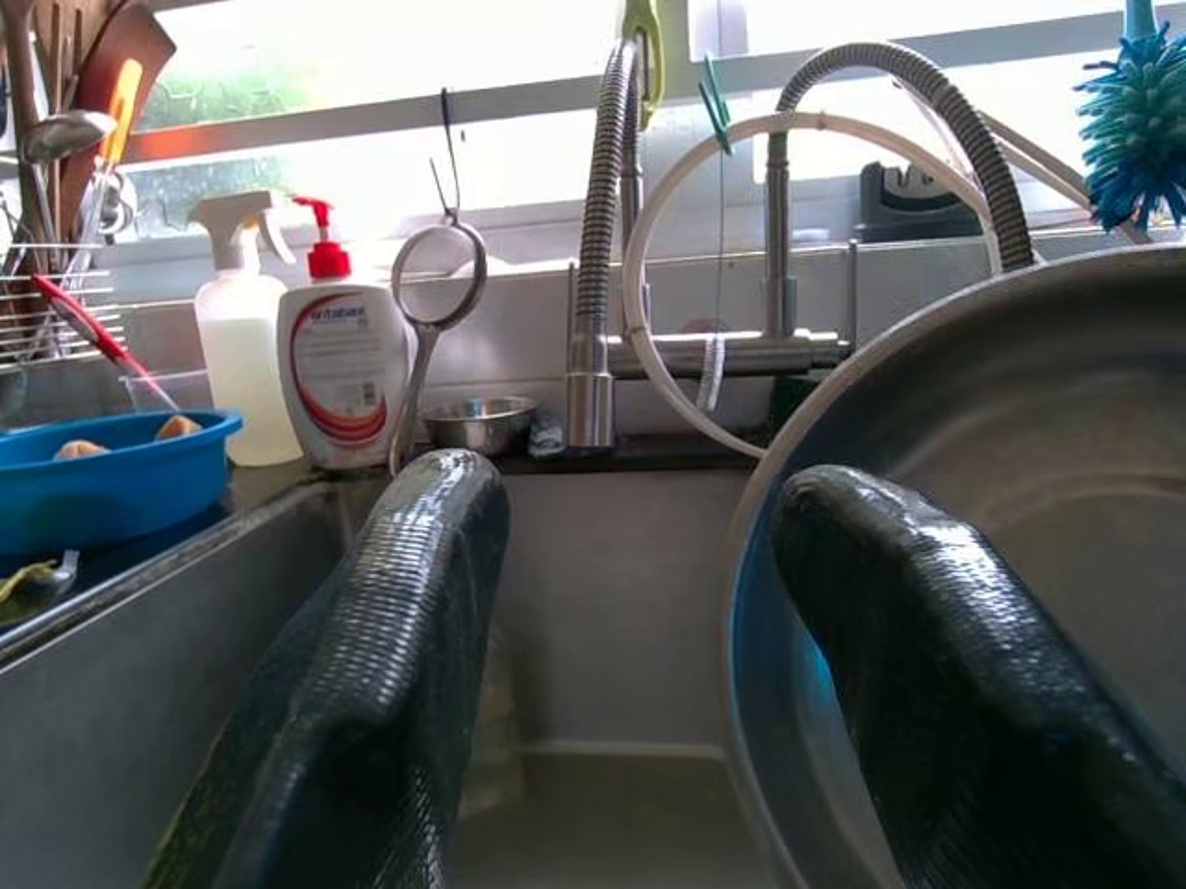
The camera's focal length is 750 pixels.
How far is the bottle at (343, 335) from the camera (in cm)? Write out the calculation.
True size ≈ 9.4 cm
Edges: (278, 330), (412, 342)
Size in the image = √((412 − 278)² + (342 − 330)²) = 135 px
Depth = focal length × true size ÷ size in the image = 750 × 9.4 ÷ 135 = 52.2 cm
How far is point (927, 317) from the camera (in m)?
0.188
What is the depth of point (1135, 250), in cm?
17.2
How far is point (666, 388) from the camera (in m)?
0.479
